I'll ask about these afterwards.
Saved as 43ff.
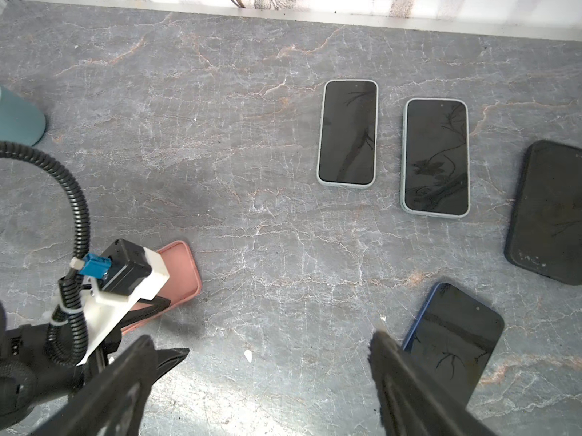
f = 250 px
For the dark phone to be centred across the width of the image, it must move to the left.
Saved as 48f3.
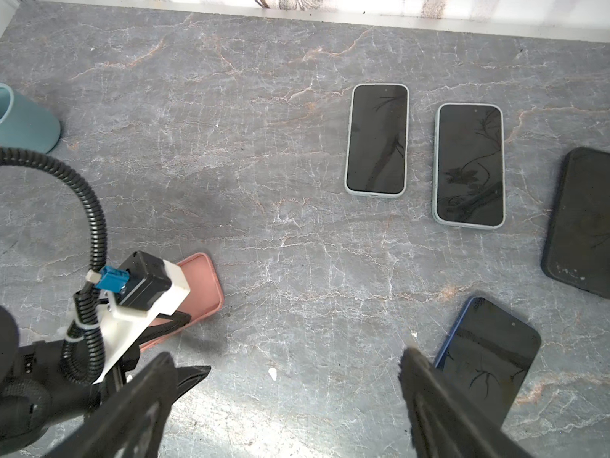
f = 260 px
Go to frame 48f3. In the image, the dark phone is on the right.
